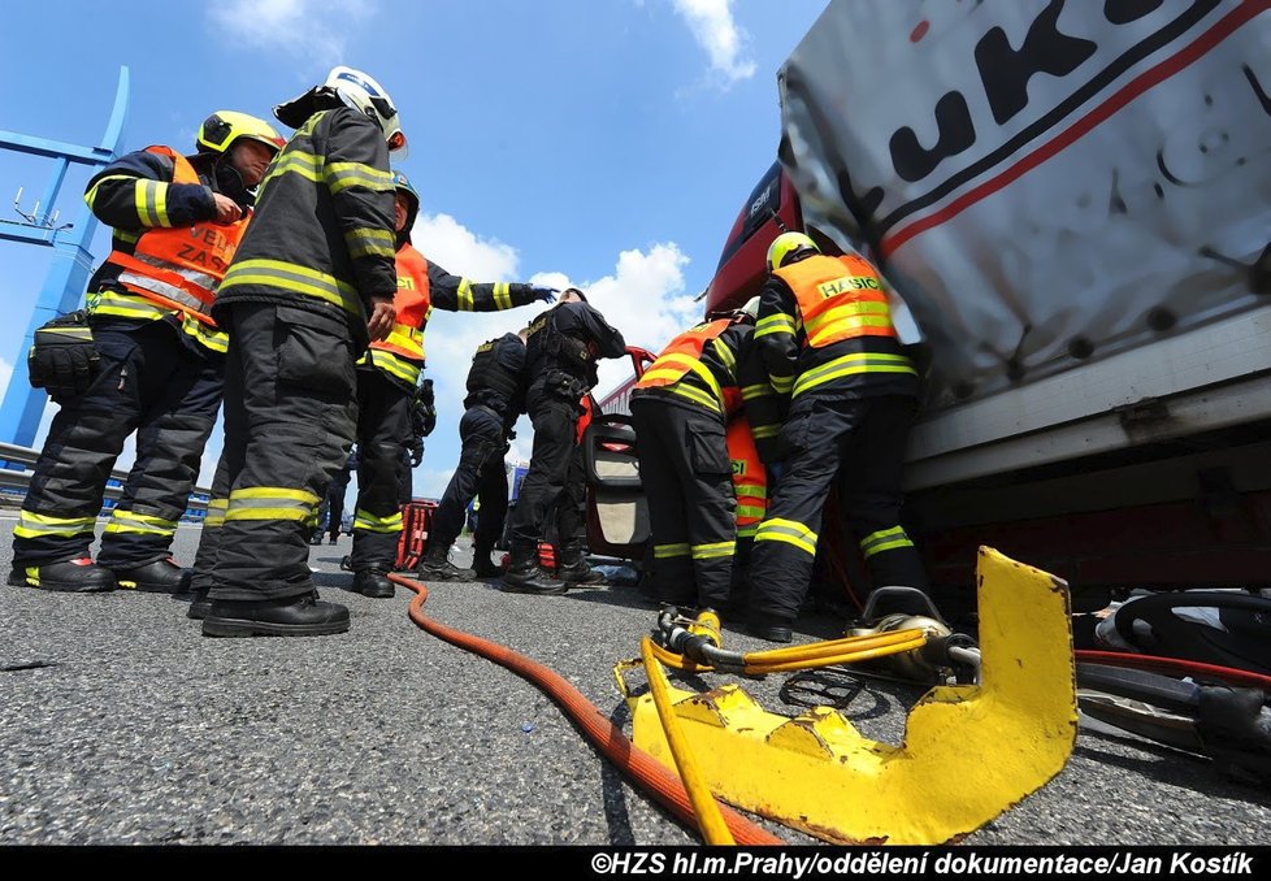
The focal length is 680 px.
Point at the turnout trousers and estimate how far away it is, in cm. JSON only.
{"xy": [274, 448], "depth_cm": 148.5}
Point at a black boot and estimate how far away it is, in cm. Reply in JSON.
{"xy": [276, 617], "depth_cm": 142.9}
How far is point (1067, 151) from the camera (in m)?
1.370
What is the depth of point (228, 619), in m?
1.397
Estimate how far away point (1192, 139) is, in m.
1.209
